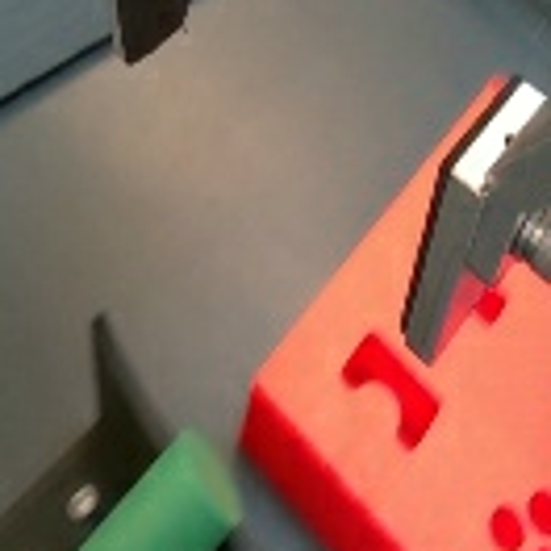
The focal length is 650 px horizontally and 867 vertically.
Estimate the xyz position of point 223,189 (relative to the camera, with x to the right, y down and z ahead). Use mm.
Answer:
(-32, -39, 395)

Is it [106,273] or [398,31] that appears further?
[398,31]

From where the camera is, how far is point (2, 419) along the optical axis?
1.011 ft

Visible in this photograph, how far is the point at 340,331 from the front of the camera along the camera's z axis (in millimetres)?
306

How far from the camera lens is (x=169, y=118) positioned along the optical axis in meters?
0.412

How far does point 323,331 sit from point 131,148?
16.3 centimetres

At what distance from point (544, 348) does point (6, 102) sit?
32.4 centimetres

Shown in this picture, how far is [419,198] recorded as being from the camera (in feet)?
1.154

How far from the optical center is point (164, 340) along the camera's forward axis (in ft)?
1.125

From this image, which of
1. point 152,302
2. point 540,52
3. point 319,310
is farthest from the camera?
point 540,52

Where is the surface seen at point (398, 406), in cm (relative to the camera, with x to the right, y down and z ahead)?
(5.9, 4.8, 31.8)

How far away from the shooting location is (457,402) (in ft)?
0.983

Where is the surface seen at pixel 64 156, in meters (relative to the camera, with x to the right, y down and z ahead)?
(-0.126, -0.053, 0.384)

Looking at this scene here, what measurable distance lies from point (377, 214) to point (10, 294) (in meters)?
0.218

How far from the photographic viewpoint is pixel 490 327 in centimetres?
32.2

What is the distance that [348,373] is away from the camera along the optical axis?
0.315 metres

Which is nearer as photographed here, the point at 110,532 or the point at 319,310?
the point at 110,532

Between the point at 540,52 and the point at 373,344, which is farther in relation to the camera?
the point at 540,52

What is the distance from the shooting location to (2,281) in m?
0.340

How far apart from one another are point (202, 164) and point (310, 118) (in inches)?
3.18

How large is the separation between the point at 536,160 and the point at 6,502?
268mm

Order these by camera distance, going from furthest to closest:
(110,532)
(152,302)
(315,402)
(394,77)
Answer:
1. (394,77)
2. (152,302)
3. (315,402)
4. (110,532)

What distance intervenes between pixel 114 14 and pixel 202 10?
12.79 inches
